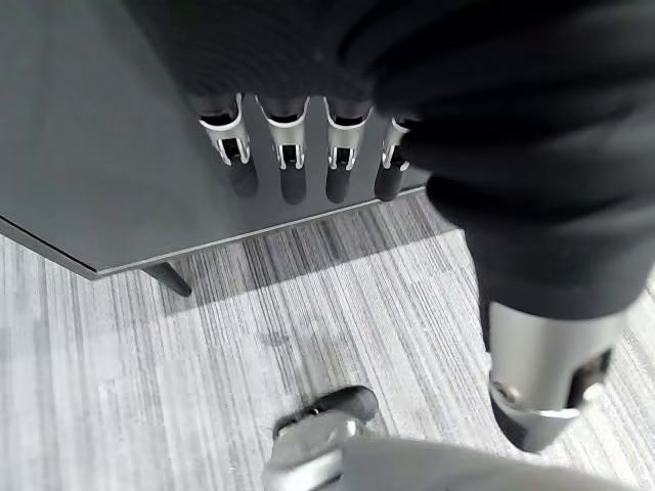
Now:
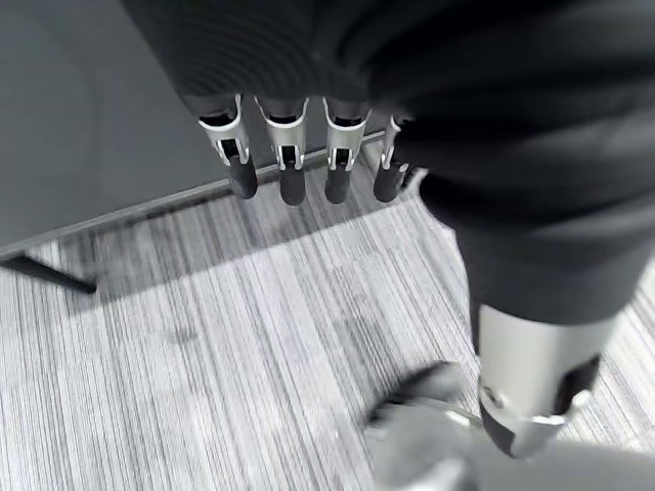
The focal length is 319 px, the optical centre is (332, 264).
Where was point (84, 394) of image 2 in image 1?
[183, 390]
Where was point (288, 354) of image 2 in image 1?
[374, 360]
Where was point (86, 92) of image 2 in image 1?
hidden
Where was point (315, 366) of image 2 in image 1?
[400, 372]
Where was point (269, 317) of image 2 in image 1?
[355, 325]
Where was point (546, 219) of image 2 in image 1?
on the gripper
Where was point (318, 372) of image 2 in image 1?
[403, 378]
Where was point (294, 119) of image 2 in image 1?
on the gripper
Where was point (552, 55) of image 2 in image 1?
on the gripper
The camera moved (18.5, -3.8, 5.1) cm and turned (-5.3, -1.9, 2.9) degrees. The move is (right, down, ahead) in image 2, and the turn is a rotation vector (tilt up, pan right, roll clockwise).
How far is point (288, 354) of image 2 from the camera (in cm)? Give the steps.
In image 1: (374, 360)
Lens distortion: small
Corrected for the turn = (374, 360) rotated by (5.3, 1.9, -2.9) degrees = (388, 327)
Shift in x = 388 - 288 = 100 px
Pixels from centre = 388 - 332 = 56 px
Depth = (focal length · move right - pixels from centre · move ahead) / shift = (319 · 18.5 - 56 · 5.1) / 100 = (5901.5 - 285.6) / 100 = 5615.9 / 100 = 56.2 cm
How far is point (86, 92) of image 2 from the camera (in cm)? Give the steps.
In image 1: hidden, so can't triangulate
Depth by eye ≈ 20.8 cm
